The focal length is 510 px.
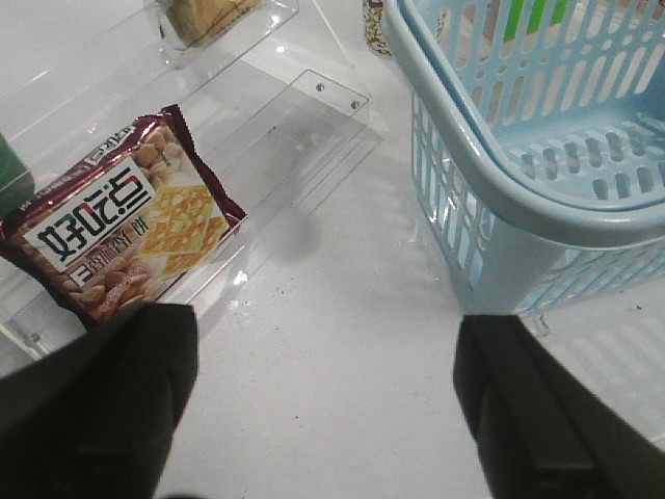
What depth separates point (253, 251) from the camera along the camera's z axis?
43.8 cm

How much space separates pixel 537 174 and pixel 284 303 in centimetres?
25.5

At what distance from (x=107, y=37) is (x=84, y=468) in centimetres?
60.6

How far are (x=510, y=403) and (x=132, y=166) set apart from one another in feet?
1.027

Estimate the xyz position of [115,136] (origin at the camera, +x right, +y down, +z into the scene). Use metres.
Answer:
(-0.148, -0.061, 0.348)

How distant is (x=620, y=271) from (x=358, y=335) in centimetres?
18.9

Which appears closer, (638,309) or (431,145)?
(431,145)

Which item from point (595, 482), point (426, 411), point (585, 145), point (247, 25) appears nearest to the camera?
point (595, 482)

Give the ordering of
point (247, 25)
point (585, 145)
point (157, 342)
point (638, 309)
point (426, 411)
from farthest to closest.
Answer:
point (585, 145), point (247, 25), point (638, 309), point (426, 411), point (157, 342)

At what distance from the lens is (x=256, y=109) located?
537mm

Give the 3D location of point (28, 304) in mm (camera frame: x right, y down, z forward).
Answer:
(-248, 63, 417)

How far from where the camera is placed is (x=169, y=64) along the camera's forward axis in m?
0.399

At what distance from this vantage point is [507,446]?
0.261 ft

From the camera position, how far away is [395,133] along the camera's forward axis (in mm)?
510

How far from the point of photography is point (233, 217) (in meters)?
0.429

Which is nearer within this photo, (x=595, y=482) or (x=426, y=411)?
(x=595, y=482)

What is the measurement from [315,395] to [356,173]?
21.1cm

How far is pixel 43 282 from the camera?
328 mm

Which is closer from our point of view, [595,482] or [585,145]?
[595,482]

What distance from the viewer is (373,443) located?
348mm

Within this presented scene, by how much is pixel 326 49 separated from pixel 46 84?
31.2cm

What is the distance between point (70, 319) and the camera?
0.405 metres

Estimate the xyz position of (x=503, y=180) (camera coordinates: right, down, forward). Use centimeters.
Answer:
(7.9, -2.1, 23.7)
